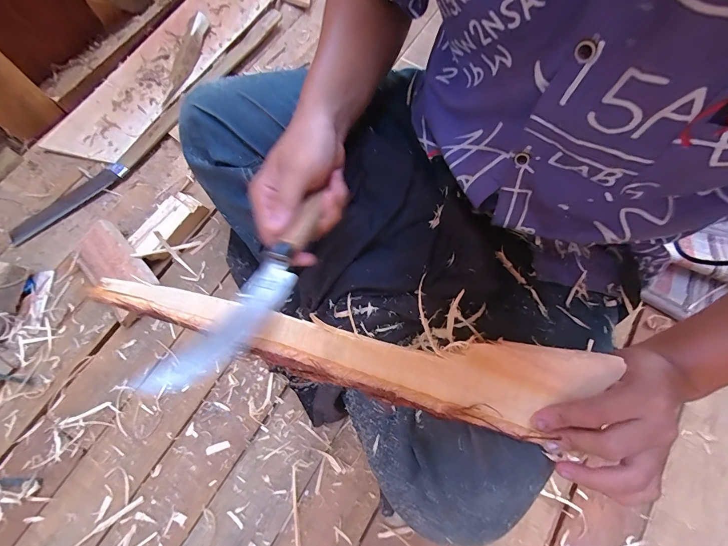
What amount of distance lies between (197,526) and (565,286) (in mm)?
511

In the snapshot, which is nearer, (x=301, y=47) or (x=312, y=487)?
(x=312, y=487)

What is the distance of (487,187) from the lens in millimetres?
310

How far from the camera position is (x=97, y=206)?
577mm

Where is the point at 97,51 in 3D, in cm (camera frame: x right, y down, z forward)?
(-49.0, -40.8, 64.3)

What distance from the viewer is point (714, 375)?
27.3cm

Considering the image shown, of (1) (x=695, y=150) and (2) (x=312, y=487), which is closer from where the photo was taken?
(1) (x=695, y=150)

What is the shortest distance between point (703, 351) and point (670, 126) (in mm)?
188

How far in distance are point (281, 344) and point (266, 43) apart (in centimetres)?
67.5

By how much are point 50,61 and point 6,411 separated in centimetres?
55.7

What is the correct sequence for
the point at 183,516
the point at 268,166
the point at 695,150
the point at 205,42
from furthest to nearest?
the point at 205,42 > the point at 183,516 > the point at 268,166 > the point at 695,150

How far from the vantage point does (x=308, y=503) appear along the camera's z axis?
0.445 metres

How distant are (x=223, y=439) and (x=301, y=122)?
417mm

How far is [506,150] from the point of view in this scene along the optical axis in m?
0.299

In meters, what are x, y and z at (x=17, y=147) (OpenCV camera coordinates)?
(-0.593, -0.215, 0.599)

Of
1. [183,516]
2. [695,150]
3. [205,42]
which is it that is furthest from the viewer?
[205,42]

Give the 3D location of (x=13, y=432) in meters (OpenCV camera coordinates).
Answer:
(-0.473, 0.215, 0.473)

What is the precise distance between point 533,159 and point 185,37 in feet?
2.250

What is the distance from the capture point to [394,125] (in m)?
0.404

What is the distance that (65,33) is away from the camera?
1.921ft

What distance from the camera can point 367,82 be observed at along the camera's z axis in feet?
1.108

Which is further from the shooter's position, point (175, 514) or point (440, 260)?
point (175, 514)

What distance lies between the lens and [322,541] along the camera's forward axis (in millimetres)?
433
